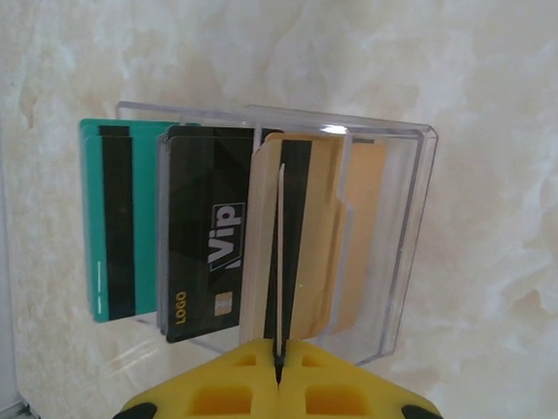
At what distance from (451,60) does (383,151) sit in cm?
4.2

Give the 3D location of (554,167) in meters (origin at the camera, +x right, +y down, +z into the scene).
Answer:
(0.096, -0.014, 0.137)

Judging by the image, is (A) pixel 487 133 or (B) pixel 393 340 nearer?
(A) pixel 487 133

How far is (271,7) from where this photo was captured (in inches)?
7.41

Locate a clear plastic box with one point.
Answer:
(409, 236)

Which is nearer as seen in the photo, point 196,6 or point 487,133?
point 487,133

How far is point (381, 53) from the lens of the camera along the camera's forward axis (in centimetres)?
16.3

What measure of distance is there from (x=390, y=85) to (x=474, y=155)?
0.044m

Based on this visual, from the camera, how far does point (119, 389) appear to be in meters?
0.337

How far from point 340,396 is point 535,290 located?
4.45 inches

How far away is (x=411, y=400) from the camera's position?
0.065m

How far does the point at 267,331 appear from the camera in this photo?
15.7 centimetres

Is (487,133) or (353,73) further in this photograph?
(353,73)

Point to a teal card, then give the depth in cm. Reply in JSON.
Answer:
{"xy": [113, 226], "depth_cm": 17.1}

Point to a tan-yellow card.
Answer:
[280,266]

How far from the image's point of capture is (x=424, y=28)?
0.501ft

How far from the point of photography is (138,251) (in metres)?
0.179

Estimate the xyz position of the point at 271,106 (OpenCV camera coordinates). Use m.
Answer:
(-0.004, -0.051, 0.198)

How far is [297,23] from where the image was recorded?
18.2 centimetres

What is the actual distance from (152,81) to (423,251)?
0.609 feet
